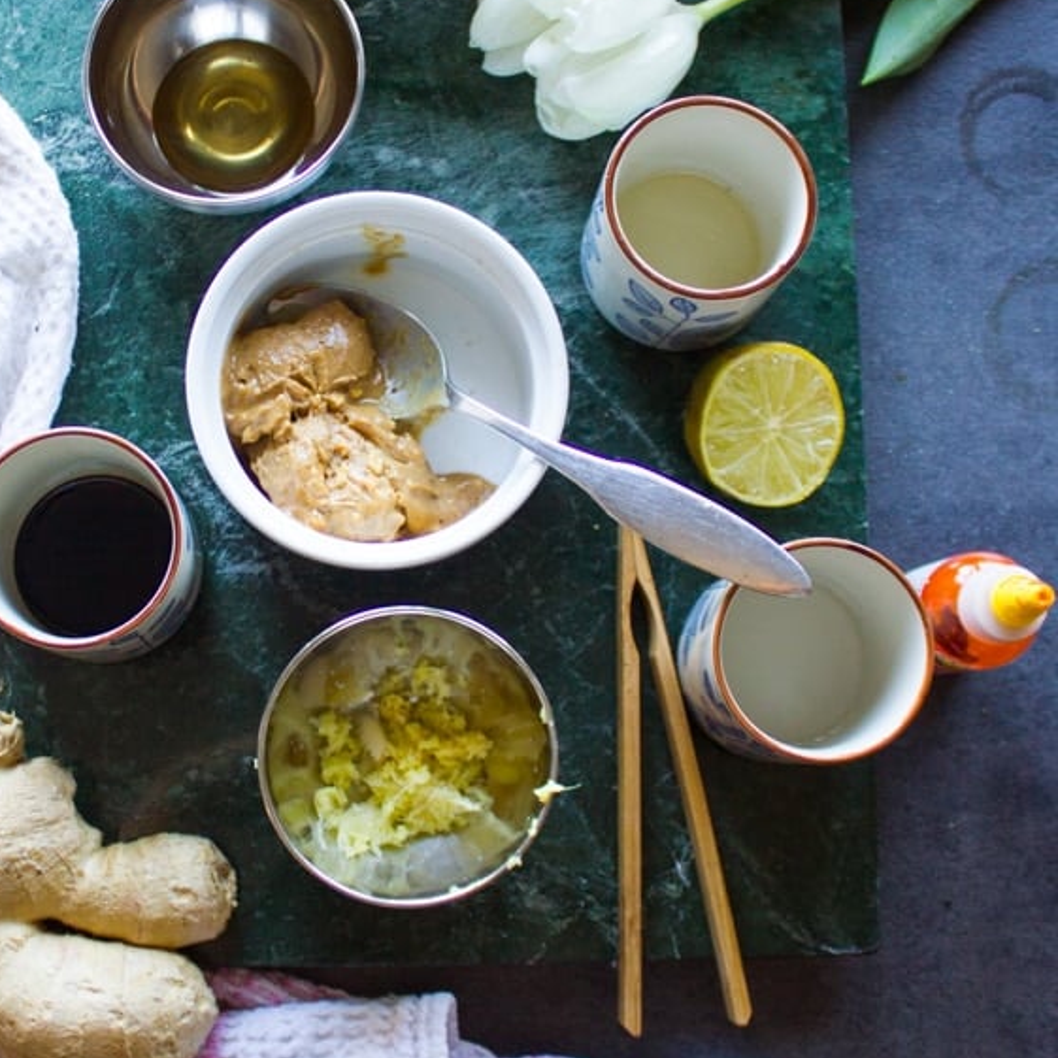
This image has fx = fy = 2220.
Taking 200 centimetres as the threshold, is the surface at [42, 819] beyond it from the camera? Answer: no
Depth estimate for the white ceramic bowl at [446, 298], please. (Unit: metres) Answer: about 0.714 metres
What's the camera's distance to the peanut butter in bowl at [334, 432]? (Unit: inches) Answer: about 27.1 inches
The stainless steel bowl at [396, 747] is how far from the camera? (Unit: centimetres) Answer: about 68.9 centimetres
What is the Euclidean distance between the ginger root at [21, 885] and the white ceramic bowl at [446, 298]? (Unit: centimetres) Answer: about 22.3 centimetres
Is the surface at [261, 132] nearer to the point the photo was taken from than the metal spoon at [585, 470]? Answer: no
